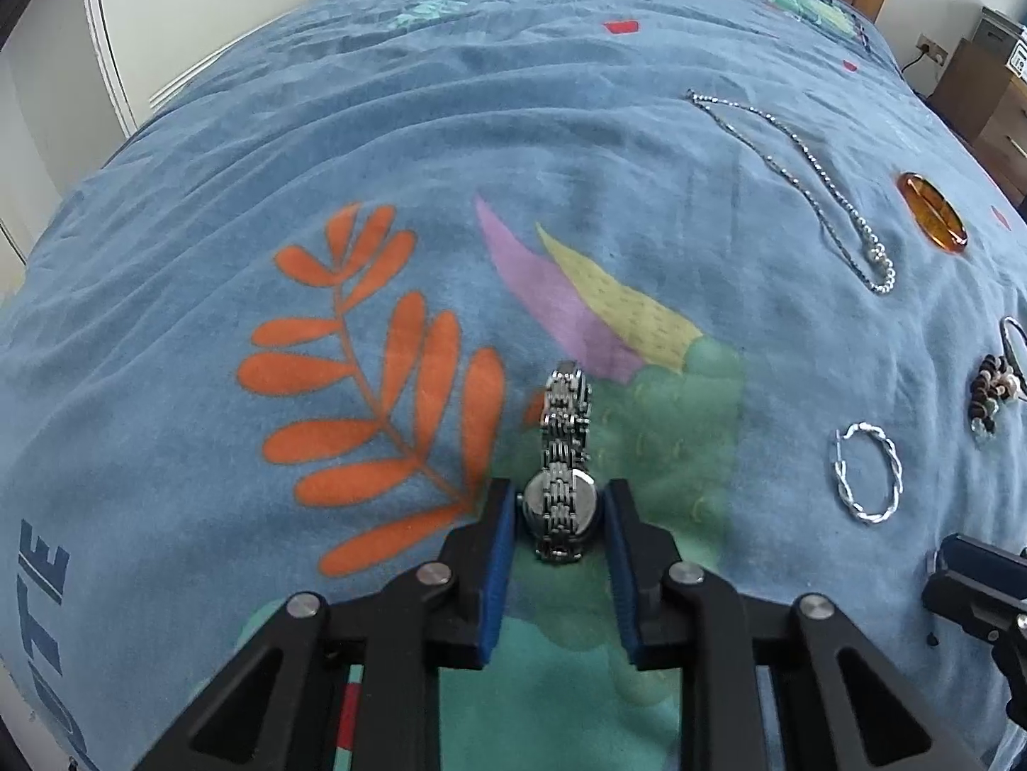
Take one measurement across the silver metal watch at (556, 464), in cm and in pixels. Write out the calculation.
True span ≈ 5.2 cm
Endpoints: (549, 376), (565, 564)
Apparent span = √((565 - 549)² + (564 - 376)²) = 189 px
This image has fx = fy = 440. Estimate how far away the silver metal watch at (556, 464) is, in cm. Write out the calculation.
Depth = focal length · true span / apparent span = 440 · 5.2 / 189 = 12.1 cm
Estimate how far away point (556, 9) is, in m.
0.30
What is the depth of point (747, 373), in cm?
13.7
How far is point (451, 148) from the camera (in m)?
0.17
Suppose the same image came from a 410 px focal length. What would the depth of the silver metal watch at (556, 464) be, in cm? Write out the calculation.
Depth = focal length · true span / apparent span = 410 · 5.2 / 189 = 11.3 cm
